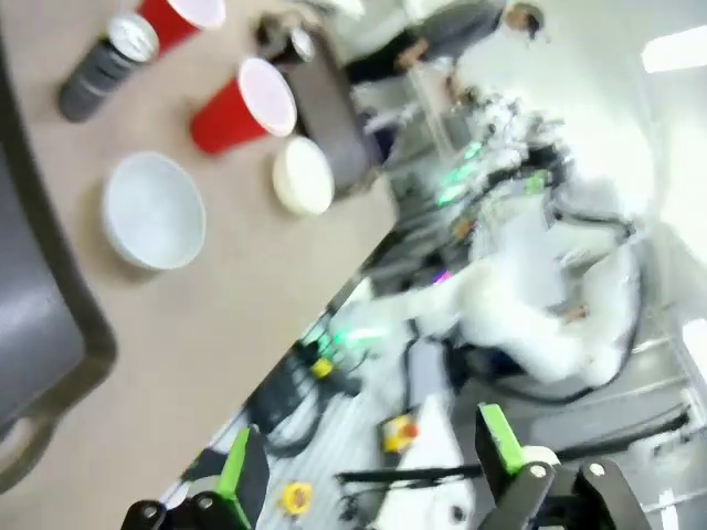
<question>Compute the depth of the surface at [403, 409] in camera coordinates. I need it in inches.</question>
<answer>43.6 inches</answer>
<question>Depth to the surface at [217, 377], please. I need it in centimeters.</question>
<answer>37.6 centimeters</answer>
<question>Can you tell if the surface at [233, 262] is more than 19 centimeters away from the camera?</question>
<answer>yes</answer>
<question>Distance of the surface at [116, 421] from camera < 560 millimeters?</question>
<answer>yes</answer>
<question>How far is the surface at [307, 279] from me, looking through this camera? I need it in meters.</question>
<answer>0.550 meters</answer>
